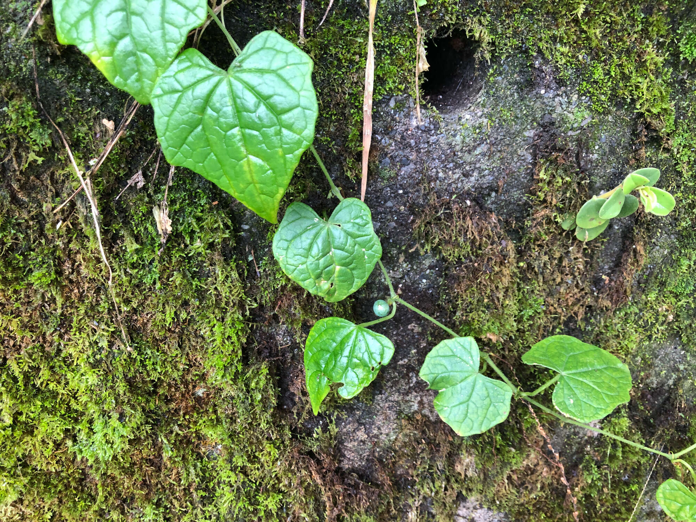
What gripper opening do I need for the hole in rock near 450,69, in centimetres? 2.8 centimetres.
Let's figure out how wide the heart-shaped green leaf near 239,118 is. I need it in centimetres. 6.6 centimetres.
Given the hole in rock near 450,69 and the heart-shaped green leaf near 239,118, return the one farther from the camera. The hole in rock.
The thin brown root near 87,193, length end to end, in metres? 0.157 metres.
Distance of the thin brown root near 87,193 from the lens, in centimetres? 21.4 centimetres.
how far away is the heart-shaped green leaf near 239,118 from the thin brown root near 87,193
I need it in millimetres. 94 millimetres.
